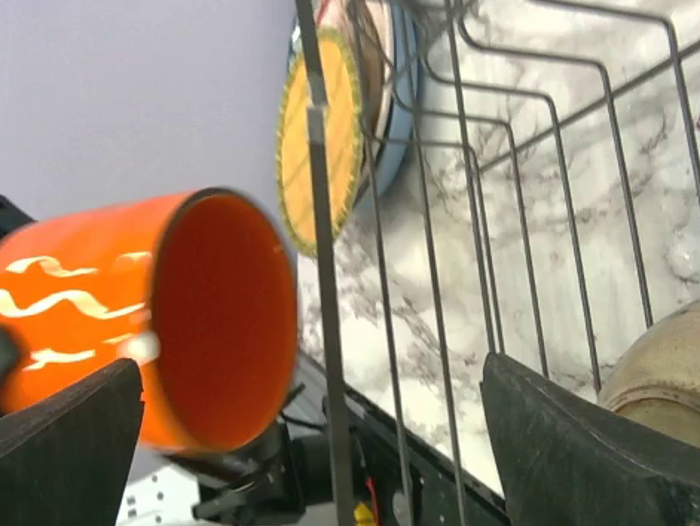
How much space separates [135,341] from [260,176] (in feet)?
2.013

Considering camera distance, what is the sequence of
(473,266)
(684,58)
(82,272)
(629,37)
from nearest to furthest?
(82,272) → (684,58) → (629,37) → (473,266)

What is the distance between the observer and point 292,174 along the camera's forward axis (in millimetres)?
536

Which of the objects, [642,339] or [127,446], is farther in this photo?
[642,339]

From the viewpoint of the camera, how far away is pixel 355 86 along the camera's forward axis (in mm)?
410

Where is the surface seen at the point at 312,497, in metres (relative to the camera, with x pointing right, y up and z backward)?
(-0.031, -0.197, -0.481)

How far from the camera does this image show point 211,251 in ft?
0.650

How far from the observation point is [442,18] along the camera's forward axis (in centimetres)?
40.0

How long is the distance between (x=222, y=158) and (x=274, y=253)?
21.98 inches

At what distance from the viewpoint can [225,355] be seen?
8.07 inches

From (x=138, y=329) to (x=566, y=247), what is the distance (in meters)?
0.222

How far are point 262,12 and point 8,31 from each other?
28.8cm

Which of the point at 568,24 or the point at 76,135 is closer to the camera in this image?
the point at 568,24

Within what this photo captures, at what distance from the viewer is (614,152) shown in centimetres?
27.0

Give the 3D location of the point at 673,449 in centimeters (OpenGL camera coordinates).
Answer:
(4.7, -2.7, -8.4)

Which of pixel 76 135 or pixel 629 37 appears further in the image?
pixel 76 135

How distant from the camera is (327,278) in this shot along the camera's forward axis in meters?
0.313

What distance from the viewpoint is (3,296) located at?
18.0 centimetres

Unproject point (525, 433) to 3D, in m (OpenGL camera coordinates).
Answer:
(0.034, -0.033, -0.113)

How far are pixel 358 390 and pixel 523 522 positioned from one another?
44.0 centimetres

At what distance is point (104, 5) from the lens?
66.7 centimetres

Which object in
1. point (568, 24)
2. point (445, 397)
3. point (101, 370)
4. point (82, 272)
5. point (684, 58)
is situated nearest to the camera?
point (101, 370)

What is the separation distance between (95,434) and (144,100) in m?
0.649
